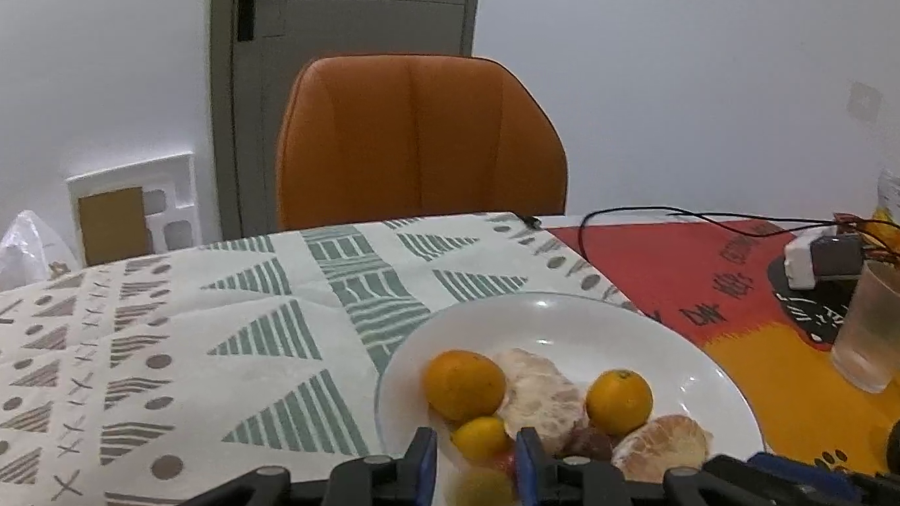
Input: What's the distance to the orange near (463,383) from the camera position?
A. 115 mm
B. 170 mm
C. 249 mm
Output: C
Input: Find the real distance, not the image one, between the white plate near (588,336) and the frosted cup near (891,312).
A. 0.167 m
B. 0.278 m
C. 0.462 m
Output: B
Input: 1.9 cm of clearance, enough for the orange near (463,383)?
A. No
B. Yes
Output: A
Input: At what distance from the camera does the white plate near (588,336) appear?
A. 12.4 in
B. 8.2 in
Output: A
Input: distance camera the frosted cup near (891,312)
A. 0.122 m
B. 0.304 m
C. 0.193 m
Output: B
